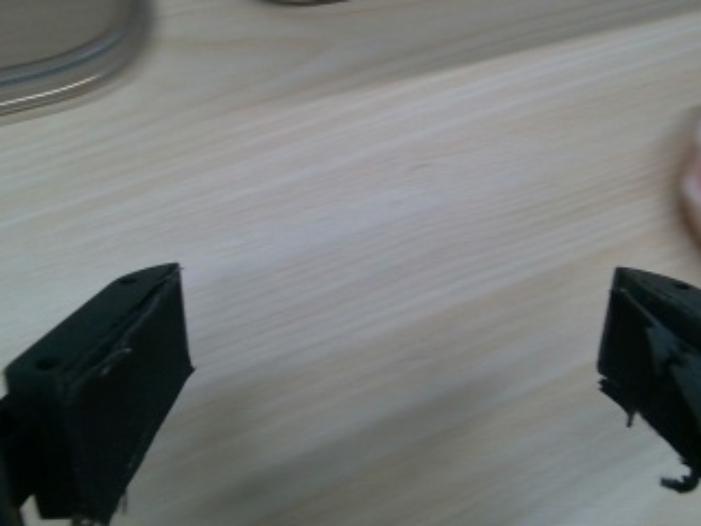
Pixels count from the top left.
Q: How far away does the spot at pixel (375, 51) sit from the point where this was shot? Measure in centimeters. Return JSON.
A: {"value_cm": 16.9}
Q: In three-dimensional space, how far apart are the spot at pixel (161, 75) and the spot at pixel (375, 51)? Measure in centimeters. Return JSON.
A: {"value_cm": 7.4}
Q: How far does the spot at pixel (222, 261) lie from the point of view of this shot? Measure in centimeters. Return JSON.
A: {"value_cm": 12.9}
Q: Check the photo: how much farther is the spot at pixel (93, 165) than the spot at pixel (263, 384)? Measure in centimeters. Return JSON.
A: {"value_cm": 2.1}
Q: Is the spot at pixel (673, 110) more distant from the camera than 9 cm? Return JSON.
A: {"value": true}
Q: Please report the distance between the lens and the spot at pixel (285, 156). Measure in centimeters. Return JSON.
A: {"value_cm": 14.6}
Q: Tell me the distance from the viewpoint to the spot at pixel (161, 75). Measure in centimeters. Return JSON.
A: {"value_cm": 15.4}
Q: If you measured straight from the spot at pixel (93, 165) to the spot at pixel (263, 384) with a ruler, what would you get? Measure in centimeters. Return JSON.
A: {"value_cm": 8.2}
